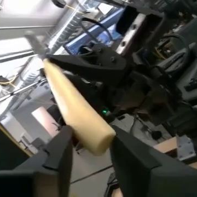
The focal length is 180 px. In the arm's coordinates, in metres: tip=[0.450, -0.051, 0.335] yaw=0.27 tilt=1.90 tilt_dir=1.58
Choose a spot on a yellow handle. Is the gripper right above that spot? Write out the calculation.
Yellow handle: pixel (96, 137)
Where the gripper would land: (89, 131)
Error right in the picture ≈ 0.000 m
Error up in the picture ≈ -0.019 m
Picture right, in the arm's axes = (cos(yaw), sin(yaw)) = (cos(0.27), sin(0.27)) = (0.964, 0.267)
Picture up, in the arm's axes = (-sin(yaw), cos(yaw)) = (-0.267, 0.964)
Move = error right × picture right + error up × picture up = 0.000 × (0.964, 0.267) + (-0.019) × (-0.267, 0.964) = (0.005, -0.018) m
New position = tip + move = (0.450, -0.051) + (0.005, -0.018) = (0.455, -0.069) m
Distance to move = √(0.005² + (-0.018)²) = 0.019 m
Lined up (within 0.02 m)? 0.019 < 0.02, so yes
